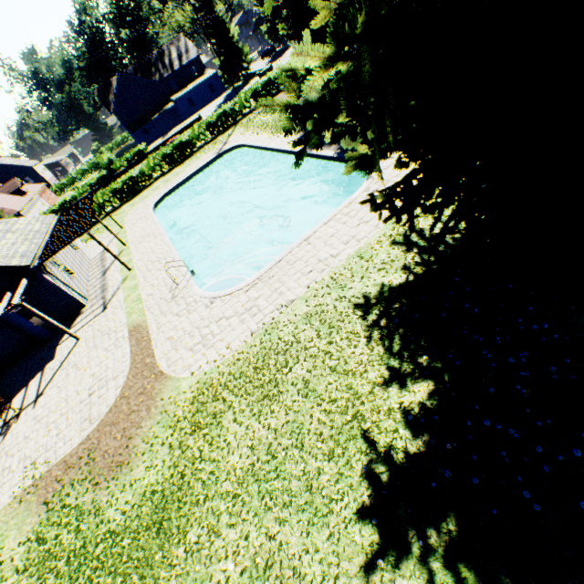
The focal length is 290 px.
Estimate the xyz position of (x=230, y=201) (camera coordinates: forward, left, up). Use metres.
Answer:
(26.06, 5.50, 8.10)

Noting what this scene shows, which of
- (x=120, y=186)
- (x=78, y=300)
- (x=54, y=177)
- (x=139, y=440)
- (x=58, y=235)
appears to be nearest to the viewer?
(x=139, y=440)

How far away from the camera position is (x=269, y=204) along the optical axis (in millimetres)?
21156

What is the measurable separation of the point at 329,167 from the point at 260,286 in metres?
9.71

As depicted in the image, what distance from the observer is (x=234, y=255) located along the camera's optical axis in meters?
18.1

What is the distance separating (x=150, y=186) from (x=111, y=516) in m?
31.1

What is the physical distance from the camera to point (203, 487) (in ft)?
22.1

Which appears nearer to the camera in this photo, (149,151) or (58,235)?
(58,235)

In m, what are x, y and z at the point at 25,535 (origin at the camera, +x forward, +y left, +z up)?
(8.19, 7.48, -6.82)

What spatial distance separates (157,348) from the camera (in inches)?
444

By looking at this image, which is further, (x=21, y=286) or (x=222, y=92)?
(x=222, y=92)

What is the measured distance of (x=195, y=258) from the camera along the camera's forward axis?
68.1 ft

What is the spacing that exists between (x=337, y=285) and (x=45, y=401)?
13160mm

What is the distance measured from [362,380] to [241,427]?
130 inches

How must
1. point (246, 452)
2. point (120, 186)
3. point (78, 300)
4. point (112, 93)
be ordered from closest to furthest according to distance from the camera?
point (246, 452)
point (78, 300)
point (120, 186)
point (112, 93)

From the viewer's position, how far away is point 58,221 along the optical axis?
2200 cm

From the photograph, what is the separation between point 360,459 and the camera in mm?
5727

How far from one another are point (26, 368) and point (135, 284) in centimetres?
682

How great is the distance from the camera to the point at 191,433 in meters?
7.88

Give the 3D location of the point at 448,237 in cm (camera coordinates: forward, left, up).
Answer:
(853, -457, 159)

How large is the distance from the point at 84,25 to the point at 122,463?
10116cm

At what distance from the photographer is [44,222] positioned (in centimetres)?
2069

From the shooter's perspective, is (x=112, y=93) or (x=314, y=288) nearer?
(x=314, y=288)
